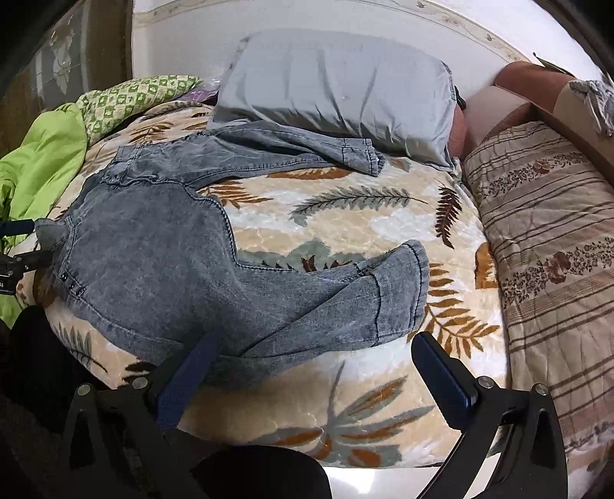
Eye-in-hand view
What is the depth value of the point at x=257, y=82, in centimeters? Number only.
44.9
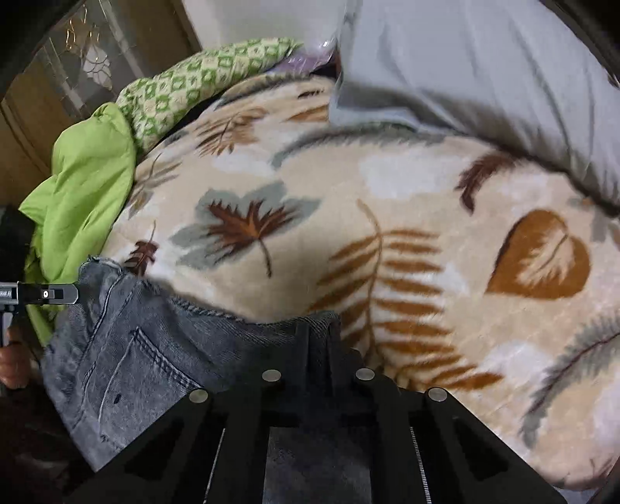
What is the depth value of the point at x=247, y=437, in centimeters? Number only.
4.9
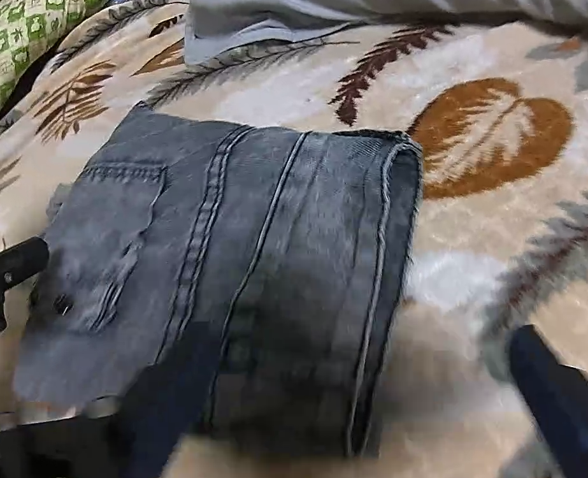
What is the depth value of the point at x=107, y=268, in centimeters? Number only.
21.3
